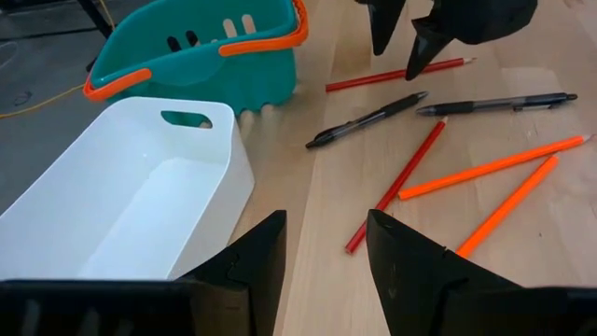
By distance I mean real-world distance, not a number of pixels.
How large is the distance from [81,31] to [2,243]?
11.756ft

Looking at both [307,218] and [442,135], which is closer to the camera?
[307,218]

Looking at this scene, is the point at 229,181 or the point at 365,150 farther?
the point at 365,150

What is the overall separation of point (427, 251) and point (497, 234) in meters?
0.192

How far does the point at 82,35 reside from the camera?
111.17 inches

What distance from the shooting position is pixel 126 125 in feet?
0.943

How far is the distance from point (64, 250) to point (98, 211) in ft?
0.131

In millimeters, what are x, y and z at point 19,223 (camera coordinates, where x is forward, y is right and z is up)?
(215, -203, -38)

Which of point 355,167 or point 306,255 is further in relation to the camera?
point 355,167

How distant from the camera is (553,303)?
37 millimetres

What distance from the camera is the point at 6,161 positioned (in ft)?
5.998

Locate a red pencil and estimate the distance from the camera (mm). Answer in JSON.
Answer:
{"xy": [396, 76], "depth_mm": 352}

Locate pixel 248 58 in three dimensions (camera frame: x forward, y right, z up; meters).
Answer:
(0.291, -0.051, 0.109)

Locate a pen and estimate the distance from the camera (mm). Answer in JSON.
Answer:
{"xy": [367, 119], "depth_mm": 315}

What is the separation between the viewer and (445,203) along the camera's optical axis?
0.246m

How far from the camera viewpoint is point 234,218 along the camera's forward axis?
0.254m

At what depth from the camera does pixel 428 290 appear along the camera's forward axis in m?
0.065

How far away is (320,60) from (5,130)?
263.6cm

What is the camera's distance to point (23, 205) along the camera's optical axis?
0.218 meters
